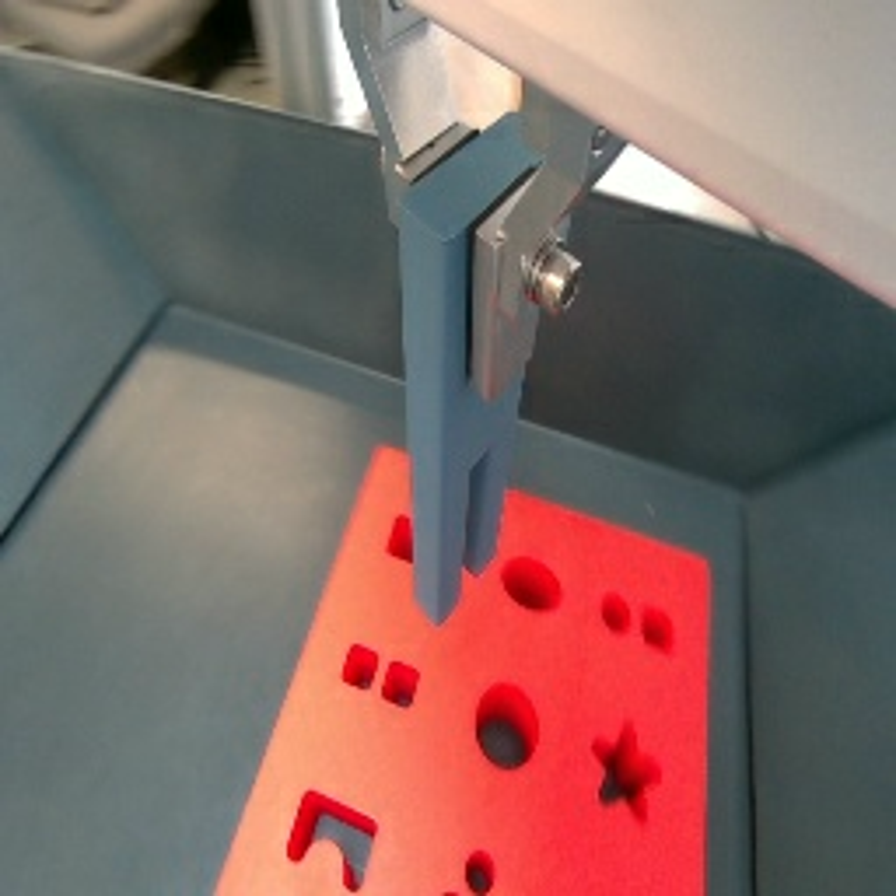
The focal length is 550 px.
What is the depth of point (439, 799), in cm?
28.5
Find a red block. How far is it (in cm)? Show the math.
Position in the image: (544, 740)
Endpoints: (295, 673), (704, 679)
Apparent size = √((704 - 295)² + (679 - 673)²) = 409 px
Actual size ≈ 23.8 cm
Depth = focal length · actual size / apparent size = 550 · 23.8 / 409 = 32.0 cm
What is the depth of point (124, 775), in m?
0.332
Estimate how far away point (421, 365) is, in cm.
14.3
